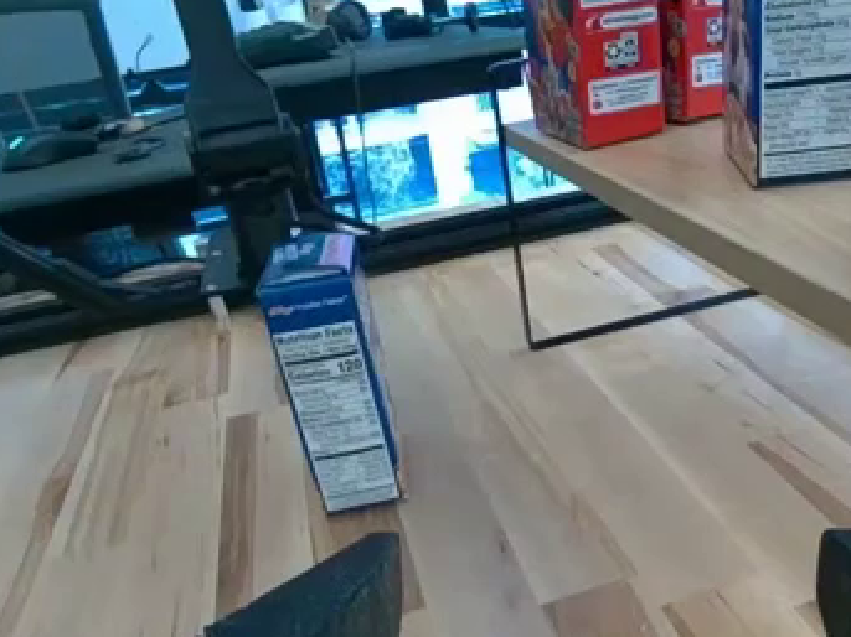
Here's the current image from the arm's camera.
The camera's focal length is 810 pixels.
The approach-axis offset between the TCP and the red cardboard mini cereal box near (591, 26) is 0.302 metres.
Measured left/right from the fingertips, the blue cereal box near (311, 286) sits 0.111 metres to the left.
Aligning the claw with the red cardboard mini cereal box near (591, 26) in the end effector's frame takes 0.010 metres to the right and 0.097 metres up.
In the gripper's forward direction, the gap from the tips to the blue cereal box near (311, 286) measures 0.249 metres.
